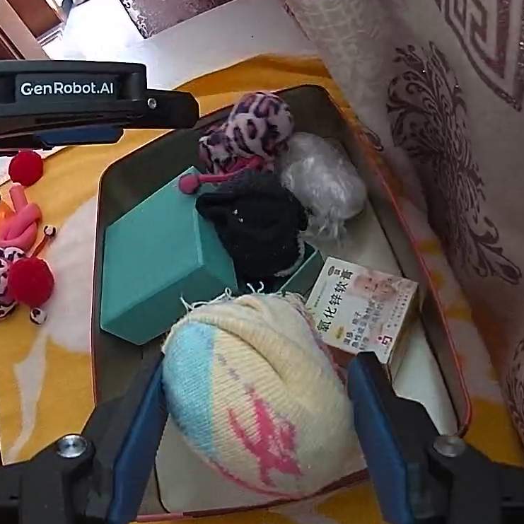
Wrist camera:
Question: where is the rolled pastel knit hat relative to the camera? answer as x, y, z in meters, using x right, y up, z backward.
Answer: (0.001, -0.036, -0.102)

